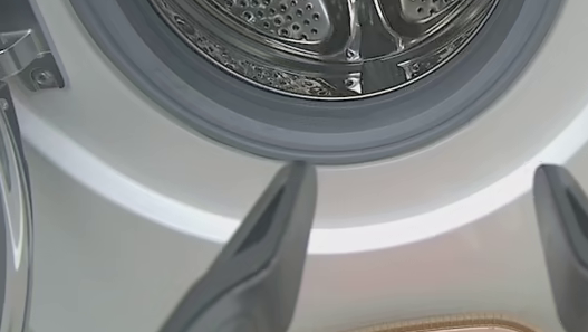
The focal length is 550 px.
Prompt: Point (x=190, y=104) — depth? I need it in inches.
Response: 16.4

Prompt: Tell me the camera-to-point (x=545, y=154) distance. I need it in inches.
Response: 16.3

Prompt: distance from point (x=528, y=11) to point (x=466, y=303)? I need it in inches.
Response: 10.8

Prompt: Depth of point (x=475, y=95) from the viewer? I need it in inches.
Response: 15.4

